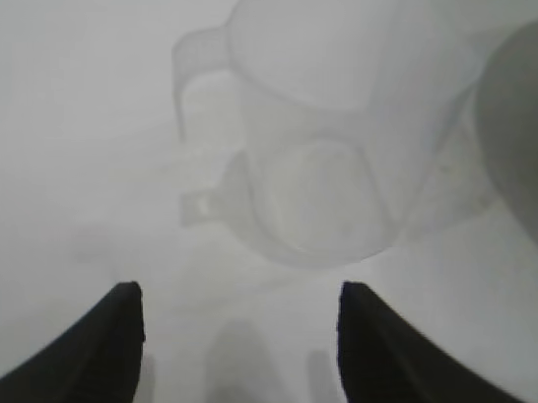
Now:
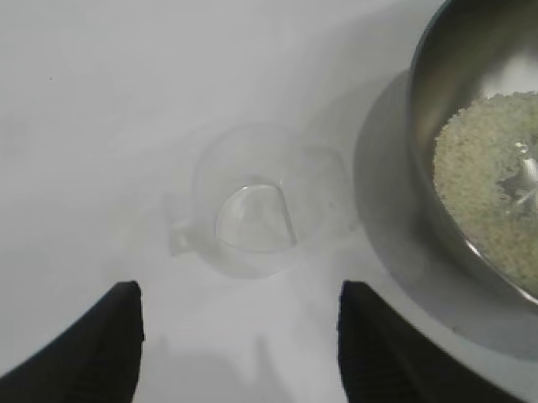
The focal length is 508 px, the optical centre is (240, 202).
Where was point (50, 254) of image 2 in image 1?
[0, 217]
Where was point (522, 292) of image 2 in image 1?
out of view
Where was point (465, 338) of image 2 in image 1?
out of view
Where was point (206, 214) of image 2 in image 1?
[244, 176]
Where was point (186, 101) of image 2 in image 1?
[227, 56]
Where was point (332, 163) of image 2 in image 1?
[436, 123]
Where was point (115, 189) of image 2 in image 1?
[115, 143]
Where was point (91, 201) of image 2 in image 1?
[77, 155]
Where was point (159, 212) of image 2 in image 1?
[173, 171]
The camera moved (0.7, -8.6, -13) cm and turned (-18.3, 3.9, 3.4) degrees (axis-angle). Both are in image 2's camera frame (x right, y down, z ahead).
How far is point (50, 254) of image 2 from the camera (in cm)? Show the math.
Match in image 1: (0, 217)
Lens distortion: small
With the camera's turn undone = (0, 217) rotated by (18.3, -3.9, -3.4) degrees = (-58, 65)
Parallax in y = 65 - 254 = -189 px
Pixels from centre = 65 - 202 = -137 px
Depth = (focal length * move down - pixels from centre * move ahead) / parallax = (508 * (-8.6) - (-137) * (-13)) / (-189) = (-4368.8 - 1781) / (-189) = -6149.8 / (-189) = 32.5 cm
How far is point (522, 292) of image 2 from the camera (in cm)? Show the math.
Match in image 1: out of view, so can't triangulate
Depth by eye ~ 22.8 cm
